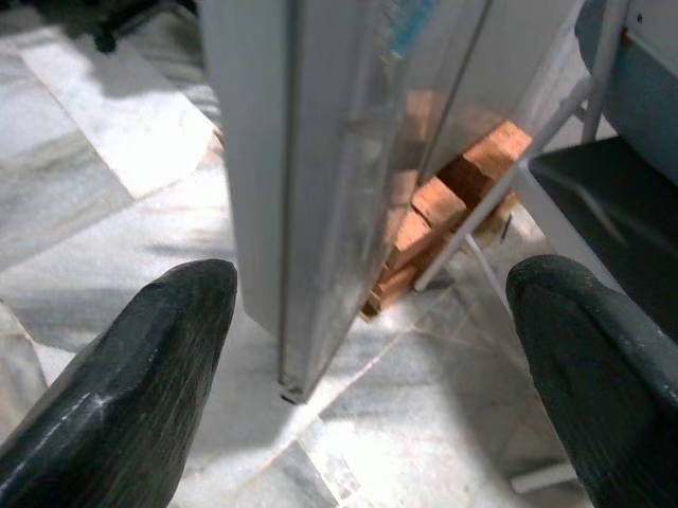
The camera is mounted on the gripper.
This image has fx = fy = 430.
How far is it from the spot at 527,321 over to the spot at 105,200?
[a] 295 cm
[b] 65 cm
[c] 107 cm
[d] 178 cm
c
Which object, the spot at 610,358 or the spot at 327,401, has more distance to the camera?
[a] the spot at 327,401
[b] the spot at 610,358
a
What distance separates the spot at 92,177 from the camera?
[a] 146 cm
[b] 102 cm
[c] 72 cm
b
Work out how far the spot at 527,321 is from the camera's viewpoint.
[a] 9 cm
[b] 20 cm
a
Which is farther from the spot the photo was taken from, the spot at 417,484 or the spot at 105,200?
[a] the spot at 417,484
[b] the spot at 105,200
b
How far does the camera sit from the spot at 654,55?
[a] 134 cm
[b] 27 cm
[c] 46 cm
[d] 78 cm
c
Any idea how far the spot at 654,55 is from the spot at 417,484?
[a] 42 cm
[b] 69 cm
b
